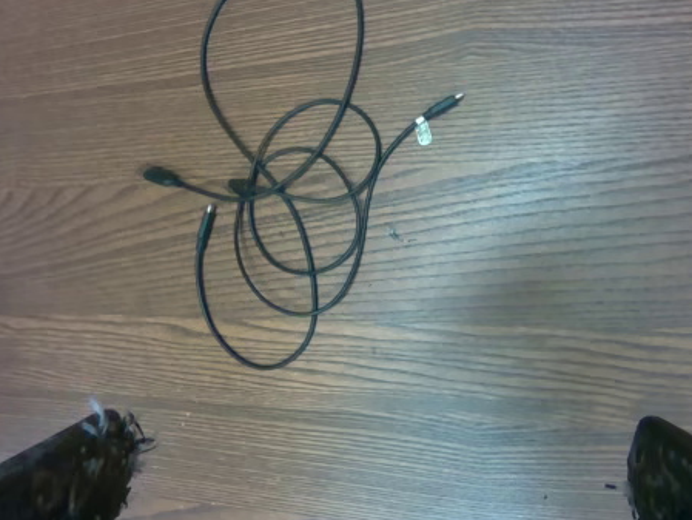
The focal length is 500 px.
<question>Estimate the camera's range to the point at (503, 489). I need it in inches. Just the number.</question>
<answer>14.4</answer>
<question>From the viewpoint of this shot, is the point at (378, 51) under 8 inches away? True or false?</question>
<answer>false</answer>
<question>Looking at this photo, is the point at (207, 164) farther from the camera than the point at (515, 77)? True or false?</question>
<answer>true</answer>
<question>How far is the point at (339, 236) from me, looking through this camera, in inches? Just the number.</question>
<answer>15.8</answer>
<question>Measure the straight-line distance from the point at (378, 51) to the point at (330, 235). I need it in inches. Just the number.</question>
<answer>5.9</answer>
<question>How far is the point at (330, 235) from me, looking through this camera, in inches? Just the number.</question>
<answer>15.9</answer>
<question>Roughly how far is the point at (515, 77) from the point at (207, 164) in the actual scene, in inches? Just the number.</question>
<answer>10.3</answer>
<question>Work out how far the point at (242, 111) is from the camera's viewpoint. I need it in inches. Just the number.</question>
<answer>16.8</answer>
